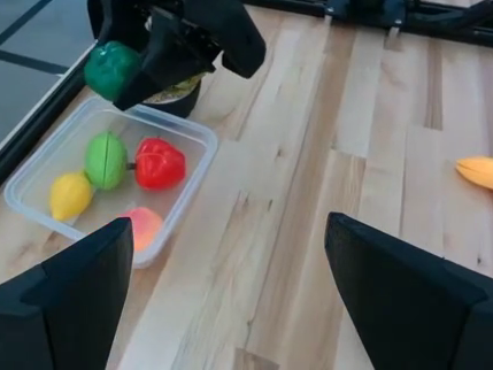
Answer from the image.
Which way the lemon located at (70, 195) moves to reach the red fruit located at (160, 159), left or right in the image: right.
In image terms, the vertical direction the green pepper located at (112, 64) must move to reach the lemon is down.
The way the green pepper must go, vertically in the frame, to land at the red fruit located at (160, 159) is down.
